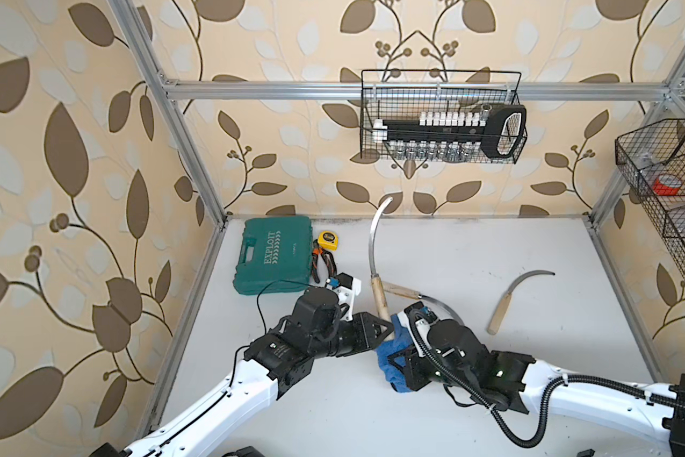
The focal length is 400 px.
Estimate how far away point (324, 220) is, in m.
1.23
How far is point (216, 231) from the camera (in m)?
1.26
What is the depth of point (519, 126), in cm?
84.9
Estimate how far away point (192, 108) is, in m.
1.00
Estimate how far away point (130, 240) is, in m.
0.86
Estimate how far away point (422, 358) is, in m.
0.70
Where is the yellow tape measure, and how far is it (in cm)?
(327, 239), 115.1 cm
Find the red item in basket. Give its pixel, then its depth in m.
(658, 188), 0.825 m
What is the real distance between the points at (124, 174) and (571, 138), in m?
1.08
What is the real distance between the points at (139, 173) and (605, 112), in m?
1.12
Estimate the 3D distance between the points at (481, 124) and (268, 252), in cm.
63.2
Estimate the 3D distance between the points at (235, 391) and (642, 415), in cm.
49.2
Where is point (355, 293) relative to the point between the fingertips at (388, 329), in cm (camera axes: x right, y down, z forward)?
-6.0, -7.3, -3.8
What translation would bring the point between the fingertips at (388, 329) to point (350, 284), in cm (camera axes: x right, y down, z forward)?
-7.1, -9.1, -3.7
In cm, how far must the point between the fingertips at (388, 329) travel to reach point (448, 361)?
18.6
